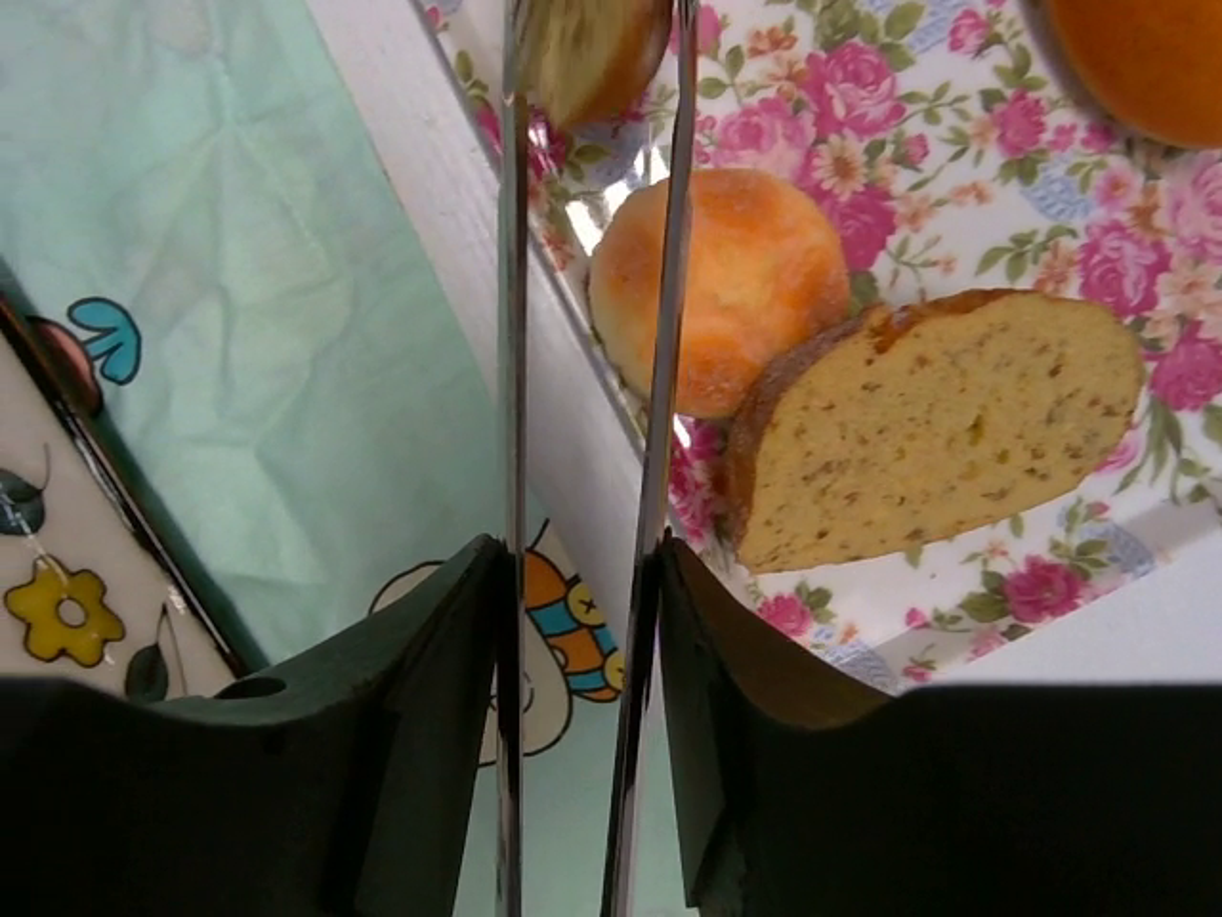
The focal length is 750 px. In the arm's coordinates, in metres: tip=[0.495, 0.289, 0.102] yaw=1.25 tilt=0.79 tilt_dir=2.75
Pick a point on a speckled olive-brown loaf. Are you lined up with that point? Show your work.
Speckled olive-brown loaf: at (913, 428)
Going straight down, the gripper lands at: (570, 497)
Gap right in the image ≈ 0.084 m
Gap up in the image ≈ 0.025 m
Image right, in the arm's axes = (cos(yaw), sin(yaw)) = (cos(1.25), sin(1.25)) = (0.315, 0.949)
Image up, in the arm's axes = (-sin(yaw), cos(yaw)) = (-0.949, 0.315)
Move = gap right × image right + gap up × image up = 0.084 × (0.315, 0.949) + 0.025 × (-0.949, 0.315) = (0.003, 0.088) m
Goal = tip + move = (0.495, 0.289) + (0.003, 0.088) = (0.498, 0.377) m
Length of the move = √(0.003² + 0.088²) = 0.088 m
Lined up (within 0.02 m)? 0.088 ≥ 0.02, so no
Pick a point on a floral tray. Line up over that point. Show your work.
Floral tray: at (936, 125)
Going straight down, the gripper lands at: (570, 497)
Gap right in the image ≈ 0.104 m
Gap up in the image ≈ 0.111 m
Image right, in the arm's axes = (cos(yaw), sin(yaw)) = (cos(1.25), sin(1.25)) = (0.315, 0.949)
Image up, in the arm's axes = (-sin(yaw), cos(yaw)) = (-0.949, 0.315)
Move = gap right × image right + gap up × image up = 0.104 × (0.315, 0.949) + 0.111 × (-0.949, 0.315) = (-0.073, 0.134) m
Goal = tip + move = (0.495, 0.289) + (-0.073, 0.134) = (0.422, 0.423) m
Length of the move = √((-0.073)² + 0.134²) = 0.153 m
Already lined up (within 0.02 m)? 0.153 ≥ 0.02, so no
